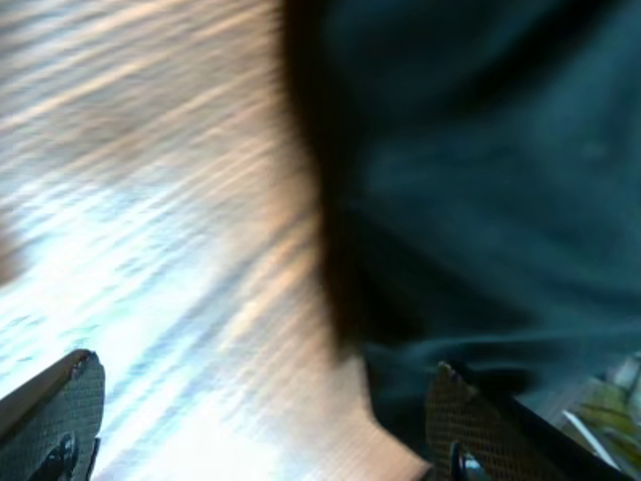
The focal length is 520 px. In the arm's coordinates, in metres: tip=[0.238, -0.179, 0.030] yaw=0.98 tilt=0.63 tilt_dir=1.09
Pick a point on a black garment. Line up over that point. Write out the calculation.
Black garment: at (546, 29)
Where the gripper would land: (161, 276)
Gap right in the picture ≈ 0.081 m
Gap up in the picture ≈ 0.058 m
Picture right, in the arm's axes = (cos(yaw), sin(yaw)) = (cos(0.98), sin(0.98)) = (0.557, 0.830)
Picture up, in the arm's axes = (-sin(yaw), cos(yaw)) = (-0.830, 0.557)
Move = gap right * picture right + gap up * picture up = 0.081 * (0.557, 0.830) + 0.058 * (-0.830, 0.557) = (-0.003, 0.100) m
Target = tip + move = (0.238, -0.179) + (-0.003, 0.100) = (0.235, -0.079) m
Distance to move = sqrt((-0.003)^2 + 0.100^2) = 0.100 m
Already lined up (within 0.02 m)? 0.100 >= 0.02, so no
